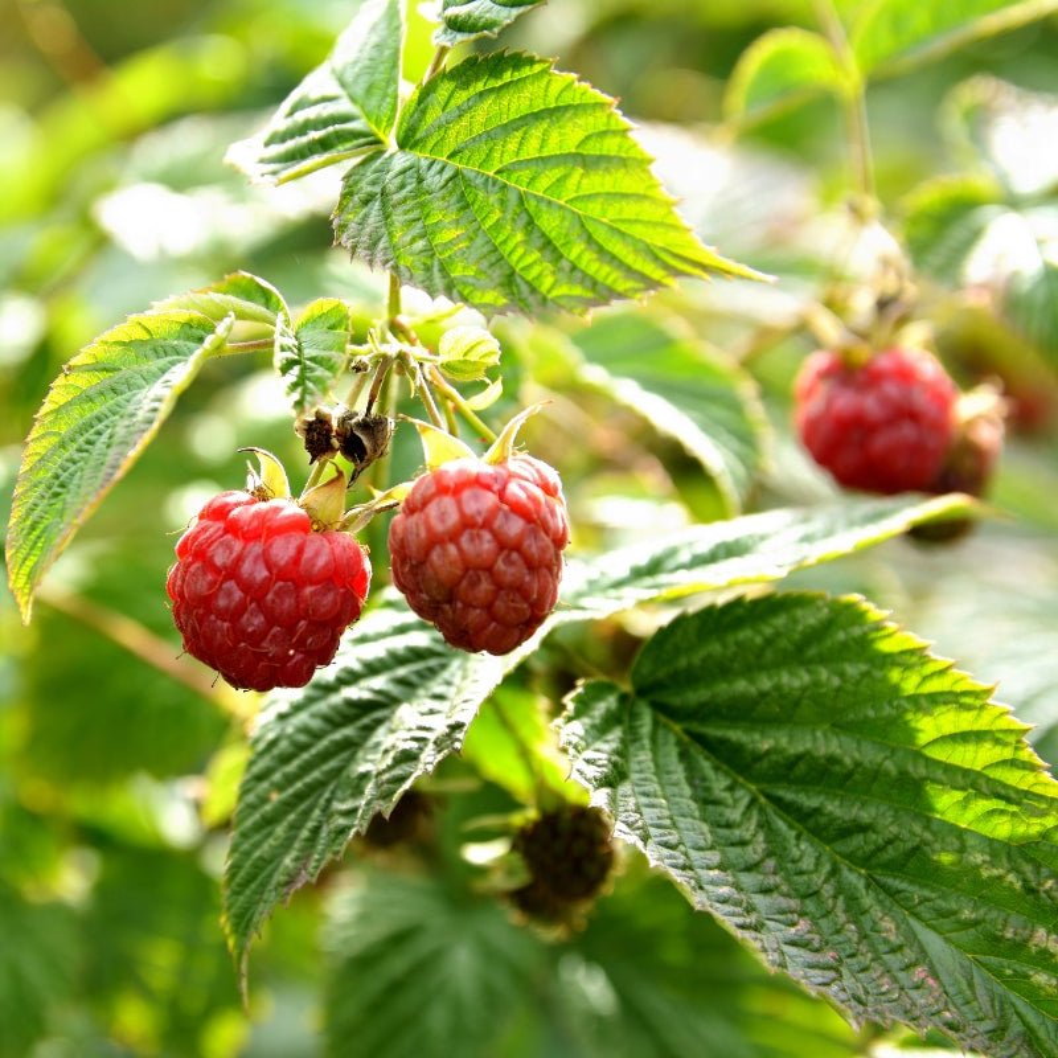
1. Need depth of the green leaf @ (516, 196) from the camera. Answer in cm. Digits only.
18
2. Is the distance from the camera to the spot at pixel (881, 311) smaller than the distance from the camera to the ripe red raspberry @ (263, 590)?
No.
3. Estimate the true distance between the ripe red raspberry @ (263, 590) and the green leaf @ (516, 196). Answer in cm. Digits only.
5
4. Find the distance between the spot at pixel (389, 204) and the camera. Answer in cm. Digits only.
18
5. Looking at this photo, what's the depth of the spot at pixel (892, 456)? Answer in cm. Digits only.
25
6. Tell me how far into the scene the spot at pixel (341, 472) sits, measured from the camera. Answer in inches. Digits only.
7
